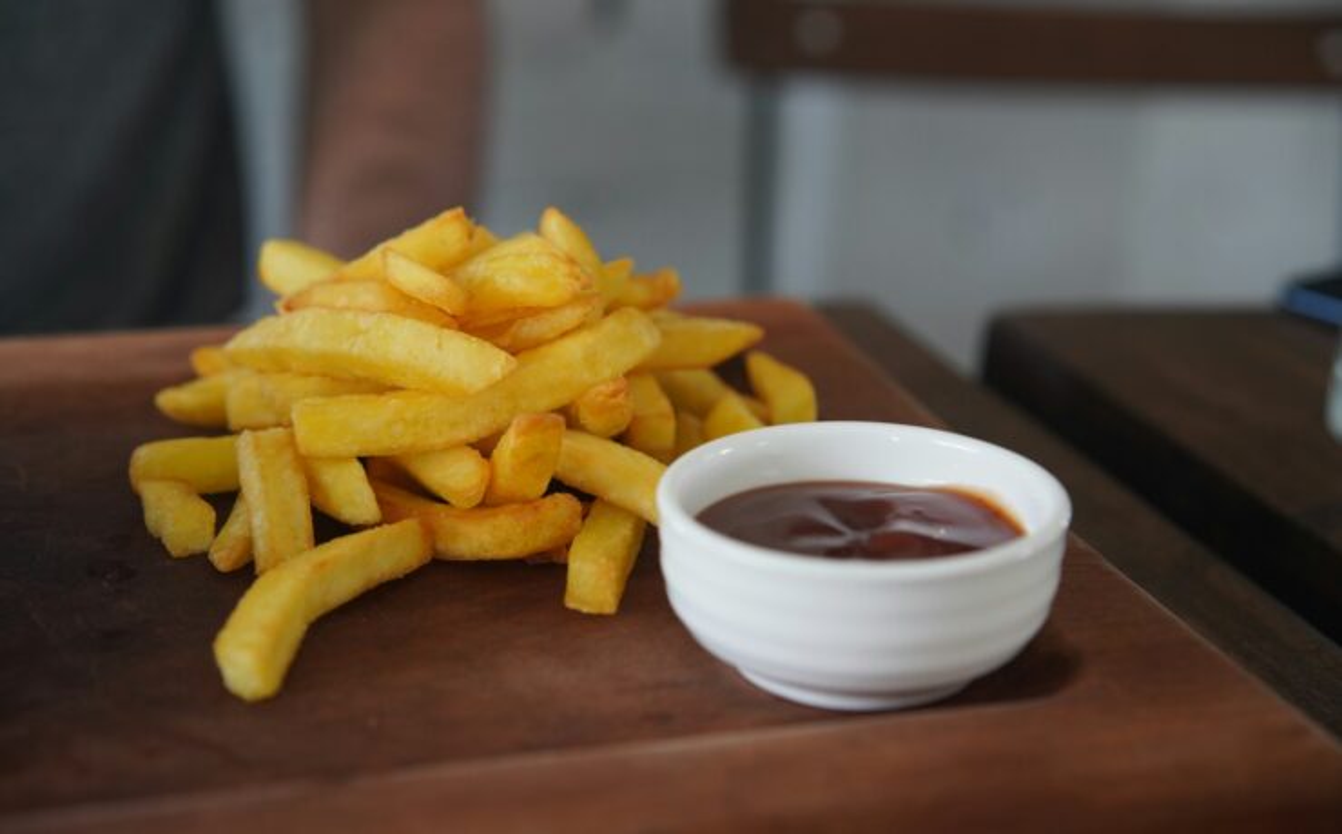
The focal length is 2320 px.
Measured from the camera, the bowl rim is 42.4 cm away.
The white ceramic bowl @ (860, 597) lies at a distance from the pile of french fries @ (441, 421) of about 11.4 cm.
Point (452, 236) lies at a distance from the bowl rim @ (860, 566) of about 14.2 cm.
Relative to the ketchup @ (862, 521), point (1322, 517) is further back by 9.6 cm.
From the lens, the crispy fry @ (483, 407) is about 49.4 cm away.
Along the camera's viewing axis, the pile of french fries is 49.3 cm out.
